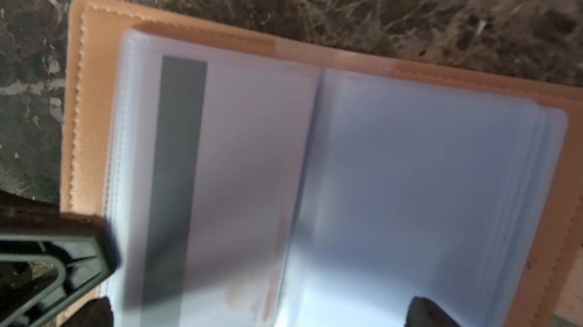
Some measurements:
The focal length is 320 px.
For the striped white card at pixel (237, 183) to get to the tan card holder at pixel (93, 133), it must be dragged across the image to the left.
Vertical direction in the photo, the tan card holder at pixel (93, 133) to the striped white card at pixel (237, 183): down.
